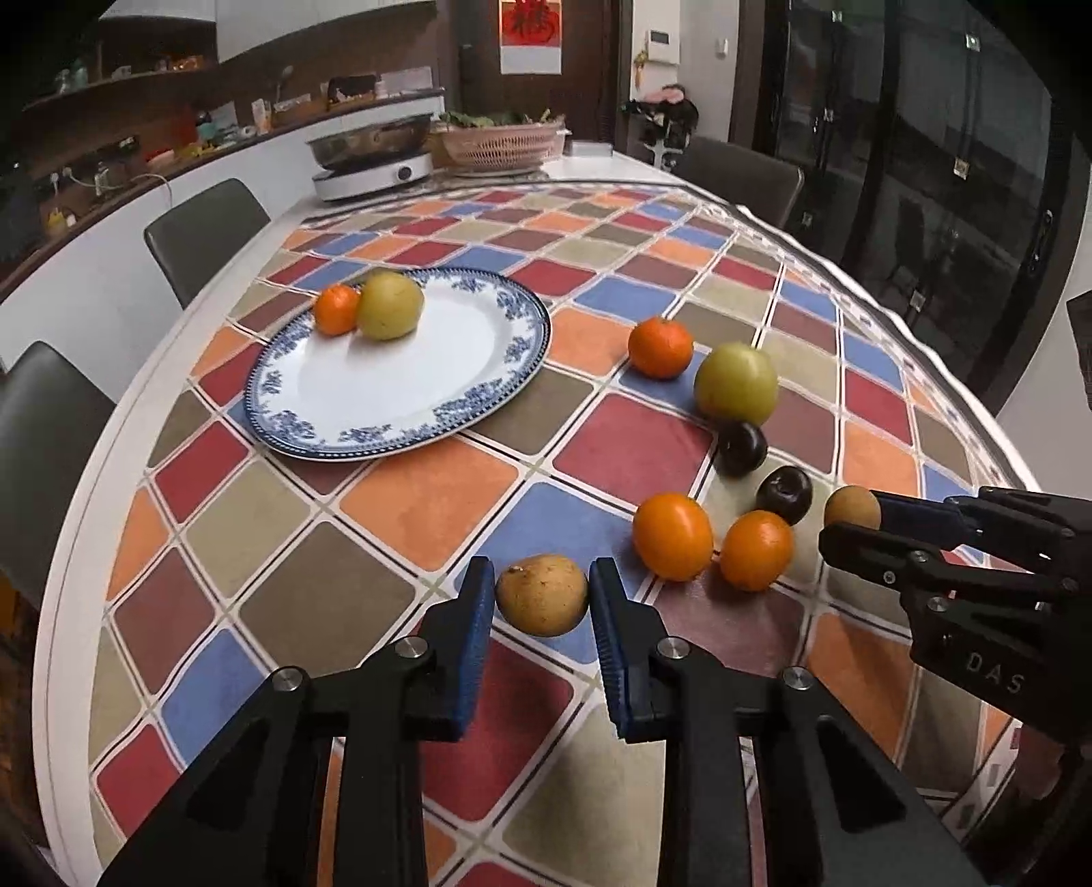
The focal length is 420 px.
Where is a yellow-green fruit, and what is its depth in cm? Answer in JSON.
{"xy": [390, 306], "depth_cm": 25.2}
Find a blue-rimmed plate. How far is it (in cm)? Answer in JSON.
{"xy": [478, 403], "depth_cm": 21.8}
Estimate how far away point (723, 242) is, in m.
0.438
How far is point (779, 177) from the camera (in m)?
0.549
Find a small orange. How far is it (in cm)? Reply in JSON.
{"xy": [336, 309], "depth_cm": 26.8}
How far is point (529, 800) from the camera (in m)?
0.111
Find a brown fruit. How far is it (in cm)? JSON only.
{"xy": [541, 595], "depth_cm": 10.9}
